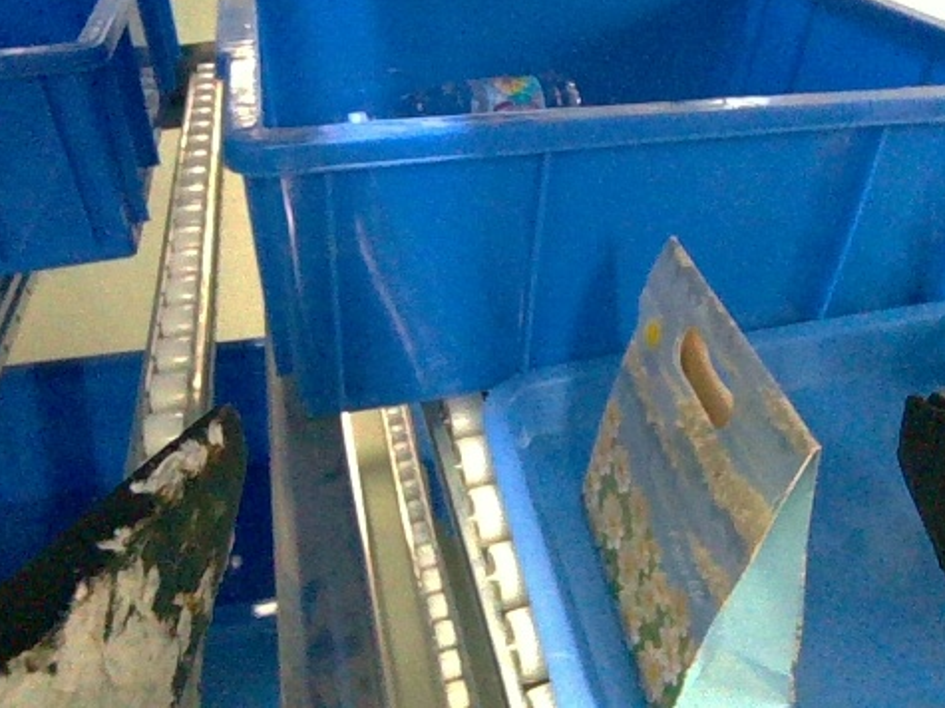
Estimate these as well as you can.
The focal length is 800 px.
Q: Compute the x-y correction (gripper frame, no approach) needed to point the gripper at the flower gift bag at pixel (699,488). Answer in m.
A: Right 0.059 m and down 0.149 m.
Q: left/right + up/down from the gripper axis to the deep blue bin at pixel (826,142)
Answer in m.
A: Right 0.155 m and down 0.093 m.
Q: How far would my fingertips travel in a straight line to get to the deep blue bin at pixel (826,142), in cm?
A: 35.4 cm.
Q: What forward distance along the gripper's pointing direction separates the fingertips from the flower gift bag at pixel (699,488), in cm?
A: 12.5 cm.
